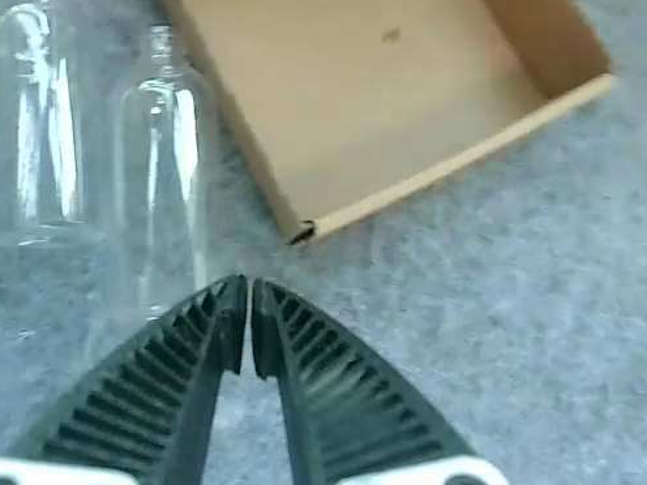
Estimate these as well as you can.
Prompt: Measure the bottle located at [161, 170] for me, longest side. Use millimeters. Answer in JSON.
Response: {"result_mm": 118}

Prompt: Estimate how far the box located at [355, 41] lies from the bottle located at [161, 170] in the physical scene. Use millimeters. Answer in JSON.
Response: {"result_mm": 107}

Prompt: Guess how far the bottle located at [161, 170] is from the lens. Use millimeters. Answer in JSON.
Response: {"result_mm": 240}

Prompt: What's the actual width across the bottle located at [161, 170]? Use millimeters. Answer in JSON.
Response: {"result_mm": 42}

